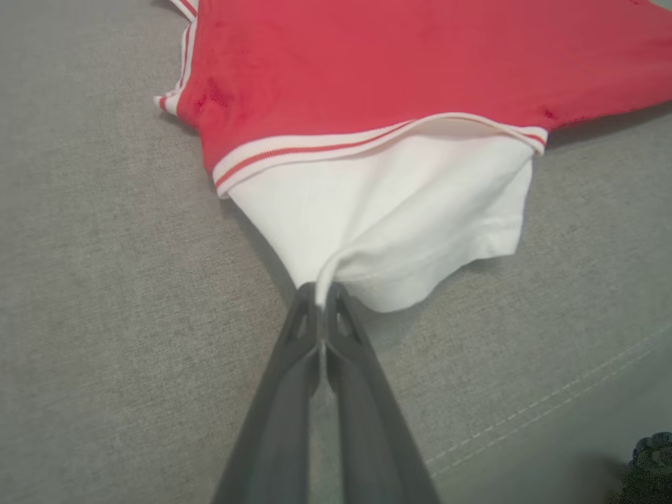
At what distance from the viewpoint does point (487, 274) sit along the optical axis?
161 mm

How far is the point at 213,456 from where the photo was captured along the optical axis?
0.379ft

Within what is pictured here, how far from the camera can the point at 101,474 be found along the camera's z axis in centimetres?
10.7

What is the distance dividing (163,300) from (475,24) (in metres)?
0.265

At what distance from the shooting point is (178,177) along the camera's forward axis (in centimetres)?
16.2

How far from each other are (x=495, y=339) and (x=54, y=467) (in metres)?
0.174

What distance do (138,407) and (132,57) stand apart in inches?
8.02

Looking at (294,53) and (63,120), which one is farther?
(294,53)

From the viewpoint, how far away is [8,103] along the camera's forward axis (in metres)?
0.178

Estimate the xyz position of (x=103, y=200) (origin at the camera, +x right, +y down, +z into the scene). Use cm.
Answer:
(-10.5, -2.3, 15.2)

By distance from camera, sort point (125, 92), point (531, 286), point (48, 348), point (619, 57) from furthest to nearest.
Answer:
point (619, 57), point (125, 92), point (531, 286), point (48, 348)

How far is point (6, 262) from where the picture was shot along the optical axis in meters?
0.133

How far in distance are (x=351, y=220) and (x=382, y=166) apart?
3.4cm

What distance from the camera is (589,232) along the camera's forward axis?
0.180m

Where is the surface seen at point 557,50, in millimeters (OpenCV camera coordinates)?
(148, -136, 233)

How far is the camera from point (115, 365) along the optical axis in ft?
0.400

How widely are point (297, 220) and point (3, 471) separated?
13.2cm

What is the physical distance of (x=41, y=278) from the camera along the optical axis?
0.132m

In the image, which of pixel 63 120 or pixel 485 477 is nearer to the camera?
pixel 485 477

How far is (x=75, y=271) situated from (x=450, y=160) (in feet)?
0.539

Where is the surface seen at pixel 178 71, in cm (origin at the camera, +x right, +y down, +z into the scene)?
(-9.3, -10.6, 20.2)

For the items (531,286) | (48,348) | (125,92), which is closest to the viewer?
(48,348)

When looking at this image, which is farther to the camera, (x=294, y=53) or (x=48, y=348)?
(x=294, y=53)
